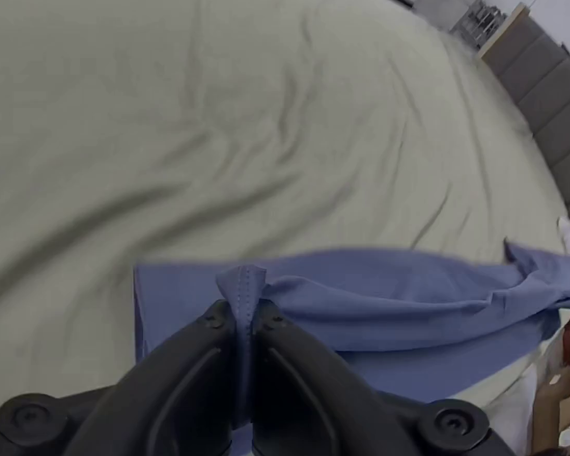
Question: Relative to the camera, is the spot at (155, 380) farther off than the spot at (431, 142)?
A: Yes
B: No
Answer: B: No

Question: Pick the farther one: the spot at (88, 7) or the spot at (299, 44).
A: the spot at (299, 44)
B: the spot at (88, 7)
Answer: A: the spot at (299, 44)

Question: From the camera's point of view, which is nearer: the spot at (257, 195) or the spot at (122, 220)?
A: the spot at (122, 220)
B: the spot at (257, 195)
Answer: A: the spot at (122, 220)

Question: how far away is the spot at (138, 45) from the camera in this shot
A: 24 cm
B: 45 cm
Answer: A: 24 cm

